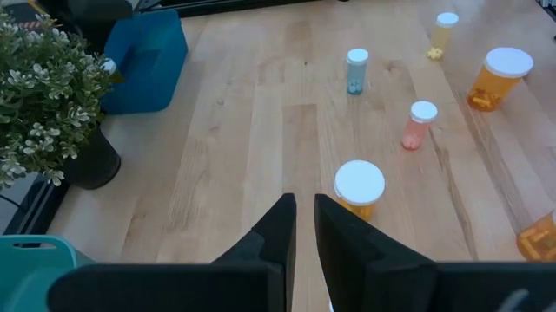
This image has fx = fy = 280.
The range from the camera to point 389,251 is 63 mm.
The camera's distance to point 275,138 is greater than its distance to point 266,207 by 55 mm.
Seen from the camera, of point 269,295 and point 258,201 the further one is point 258,201.
The range from the camera to point 477,222 is 286 mm.
Point 389,251 and point 266,207 sit about 272 mm from each other.
Relative to the camera, point 274,108 sits at a depth of 414 mm.
The vector from point 274,108 to point 269,295 has a length of 384 mm.
A string stretched from point 275,138 to point 477,222 would measure 249 mm.
